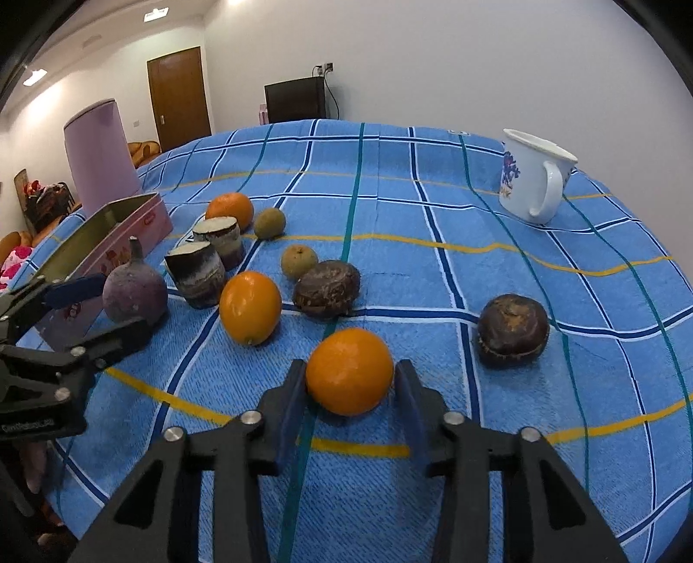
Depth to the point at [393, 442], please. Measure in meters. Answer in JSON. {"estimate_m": 0.104}
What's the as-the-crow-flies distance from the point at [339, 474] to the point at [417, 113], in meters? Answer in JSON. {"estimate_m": 1.552}
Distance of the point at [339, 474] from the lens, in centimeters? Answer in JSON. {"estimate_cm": 9.5}
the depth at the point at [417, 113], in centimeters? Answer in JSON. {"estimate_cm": 115.1}
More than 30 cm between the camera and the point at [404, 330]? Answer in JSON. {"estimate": false}
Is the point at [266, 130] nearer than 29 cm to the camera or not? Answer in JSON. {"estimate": false}
